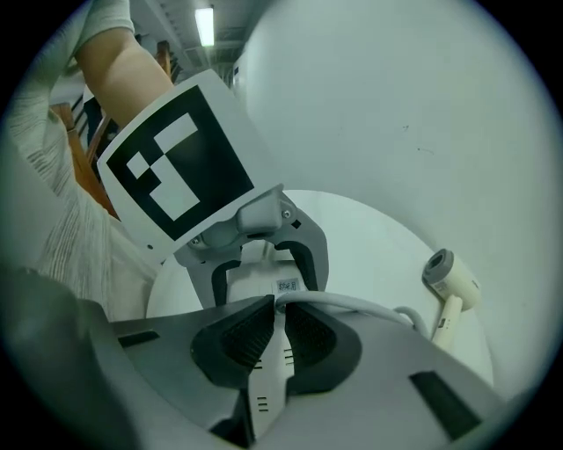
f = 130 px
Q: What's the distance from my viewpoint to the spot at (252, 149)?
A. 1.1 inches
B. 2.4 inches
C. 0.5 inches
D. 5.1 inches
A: B.
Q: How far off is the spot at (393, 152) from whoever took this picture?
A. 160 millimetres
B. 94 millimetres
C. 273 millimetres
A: C.
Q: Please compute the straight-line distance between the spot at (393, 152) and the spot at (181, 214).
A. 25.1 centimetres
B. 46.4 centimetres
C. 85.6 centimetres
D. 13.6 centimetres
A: B.
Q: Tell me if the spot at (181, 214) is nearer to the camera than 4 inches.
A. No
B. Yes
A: B.
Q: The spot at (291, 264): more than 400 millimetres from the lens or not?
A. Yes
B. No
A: B.
